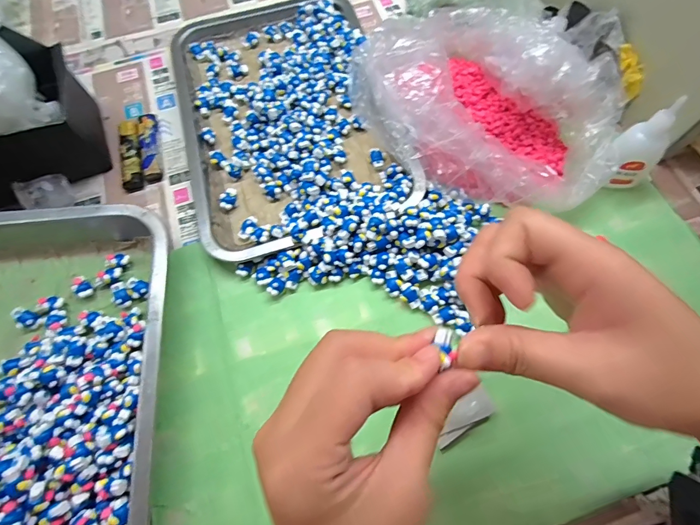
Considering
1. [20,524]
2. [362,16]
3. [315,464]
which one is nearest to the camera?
[315,464]

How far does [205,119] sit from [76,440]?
311mm

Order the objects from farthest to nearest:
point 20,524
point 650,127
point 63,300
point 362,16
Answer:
1. point 362,16
2. point 63,300
3. point 650,127
4. point 20,524

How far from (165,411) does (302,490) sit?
22.3cm

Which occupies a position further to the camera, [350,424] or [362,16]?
[362,16]

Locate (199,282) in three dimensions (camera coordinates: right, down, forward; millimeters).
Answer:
(-136, 18, 346)

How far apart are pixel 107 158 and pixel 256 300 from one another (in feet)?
0.74

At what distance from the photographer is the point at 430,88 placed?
300 mm

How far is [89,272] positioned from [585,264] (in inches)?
15.42

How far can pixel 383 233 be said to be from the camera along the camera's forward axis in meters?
0.32

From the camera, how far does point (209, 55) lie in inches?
17.15

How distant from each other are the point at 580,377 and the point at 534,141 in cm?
27.9

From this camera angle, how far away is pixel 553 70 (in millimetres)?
308

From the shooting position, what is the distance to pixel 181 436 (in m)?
0.29

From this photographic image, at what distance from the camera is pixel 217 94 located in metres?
0.41

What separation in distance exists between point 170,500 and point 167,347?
0.11 meters

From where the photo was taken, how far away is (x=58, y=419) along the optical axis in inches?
11.05

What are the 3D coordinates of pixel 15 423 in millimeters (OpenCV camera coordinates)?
(-244, 118, 285)

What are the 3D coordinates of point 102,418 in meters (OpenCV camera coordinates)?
(-0.179, 0.113, 0.282)

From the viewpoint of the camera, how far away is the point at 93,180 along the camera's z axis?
0.39m

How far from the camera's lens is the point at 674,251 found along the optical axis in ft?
1.06

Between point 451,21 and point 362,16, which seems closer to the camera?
point 451,21

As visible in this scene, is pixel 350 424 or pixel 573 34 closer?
pixel 350 424
